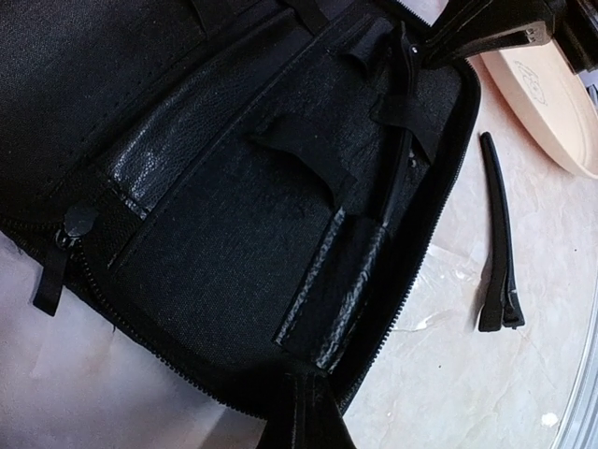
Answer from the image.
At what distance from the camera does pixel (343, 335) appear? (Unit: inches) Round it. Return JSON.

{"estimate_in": 4}

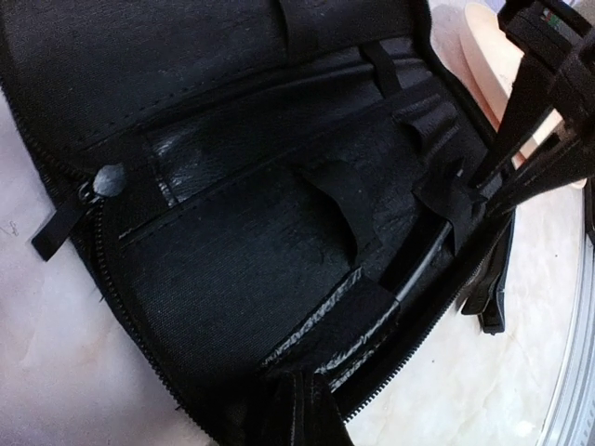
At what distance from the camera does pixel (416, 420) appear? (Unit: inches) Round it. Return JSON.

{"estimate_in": 5}

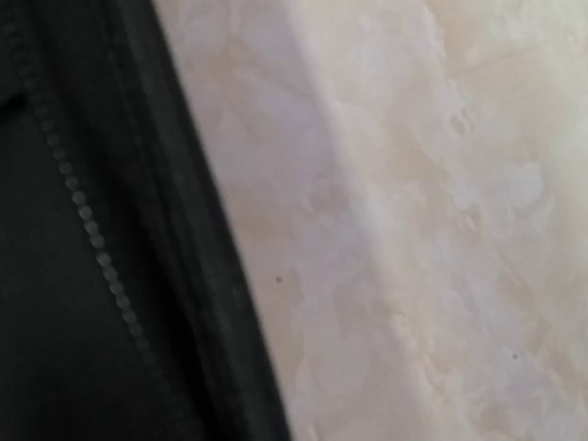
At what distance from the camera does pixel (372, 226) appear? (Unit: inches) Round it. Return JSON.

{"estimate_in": 8}

